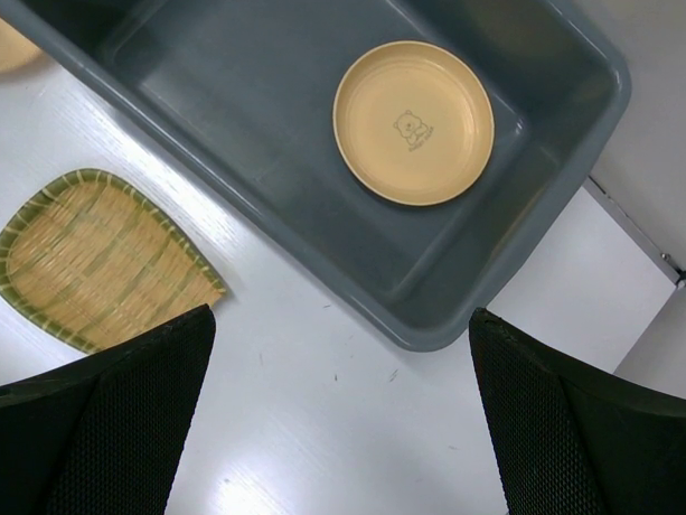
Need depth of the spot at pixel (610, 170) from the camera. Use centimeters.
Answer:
approx. 57.3 centimeters
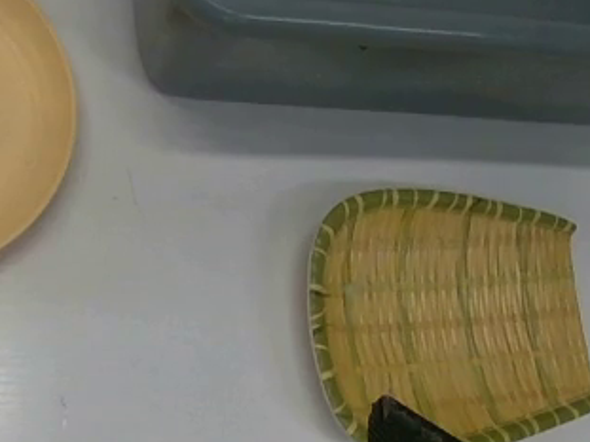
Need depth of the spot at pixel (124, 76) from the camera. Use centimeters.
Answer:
approx. 46.3 centimeters
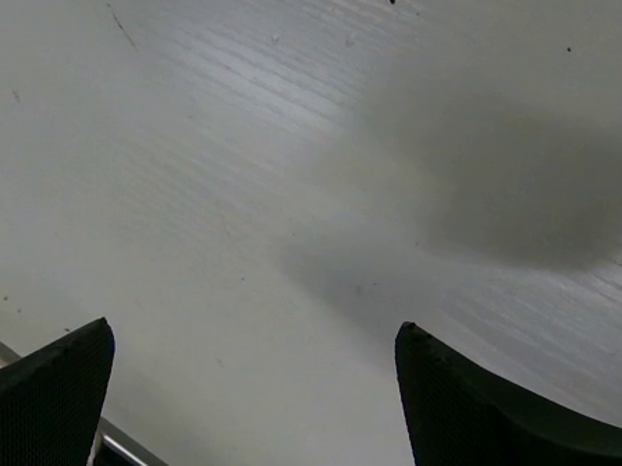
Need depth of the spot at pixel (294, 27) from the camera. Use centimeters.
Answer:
approx. 15.2 centimeters
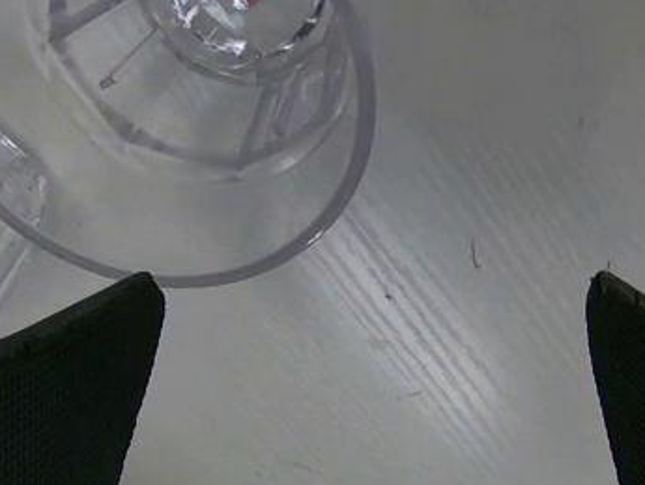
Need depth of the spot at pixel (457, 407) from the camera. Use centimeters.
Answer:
approx. 28.5 centimeters
